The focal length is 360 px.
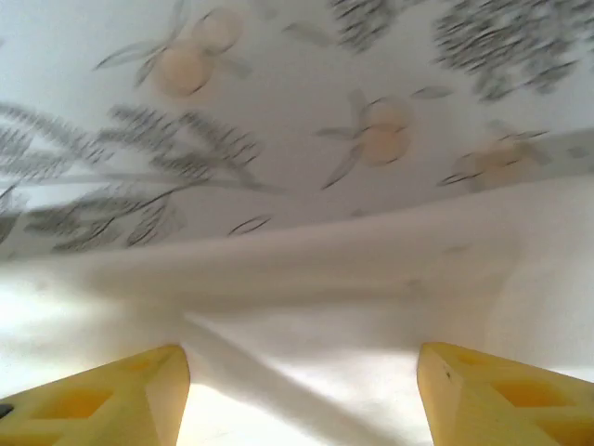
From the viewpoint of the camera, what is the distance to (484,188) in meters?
0.088

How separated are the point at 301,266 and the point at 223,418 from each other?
0.169 ft

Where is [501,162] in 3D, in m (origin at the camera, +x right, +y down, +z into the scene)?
(0.048, -0.015, 0.086)

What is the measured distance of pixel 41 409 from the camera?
63 mm

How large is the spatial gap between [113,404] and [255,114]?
0.064 metres

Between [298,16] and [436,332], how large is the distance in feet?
0.279

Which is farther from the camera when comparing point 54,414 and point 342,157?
point 342,157

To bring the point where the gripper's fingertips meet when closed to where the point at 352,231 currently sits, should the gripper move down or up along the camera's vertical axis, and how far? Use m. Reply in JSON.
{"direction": "up", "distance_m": 0.033}

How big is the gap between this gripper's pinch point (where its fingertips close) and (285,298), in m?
0.017

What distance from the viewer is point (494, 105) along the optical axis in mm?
83

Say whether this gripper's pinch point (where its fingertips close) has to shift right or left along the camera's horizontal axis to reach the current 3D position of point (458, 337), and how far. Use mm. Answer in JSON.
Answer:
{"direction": "right", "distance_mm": 42}

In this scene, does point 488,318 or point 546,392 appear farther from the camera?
point 488,318

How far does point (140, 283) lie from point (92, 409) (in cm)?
3.0

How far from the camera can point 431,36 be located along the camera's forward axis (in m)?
0.079

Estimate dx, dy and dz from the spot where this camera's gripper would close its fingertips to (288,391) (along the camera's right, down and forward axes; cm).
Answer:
(-0.4, 1.2, 0.8)

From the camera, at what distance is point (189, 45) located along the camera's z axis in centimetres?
7.8

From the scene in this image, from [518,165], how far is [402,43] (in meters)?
0.040

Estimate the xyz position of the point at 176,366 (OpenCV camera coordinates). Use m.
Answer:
(-0.029, 0.034, 0.085)

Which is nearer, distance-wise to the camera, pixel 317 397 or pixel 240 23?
pixel 240 23

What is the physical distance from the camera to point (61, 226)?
88mm

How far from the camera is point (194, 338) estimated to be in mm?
96

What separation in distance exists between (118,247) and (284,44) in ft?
0.204

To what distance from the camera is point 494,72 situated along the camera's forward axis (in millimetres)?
81

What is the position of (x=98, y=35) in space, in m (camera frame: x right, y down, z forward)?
(-0.043, -0.040, 0.077)

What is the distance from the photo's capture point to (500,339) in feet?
0.322
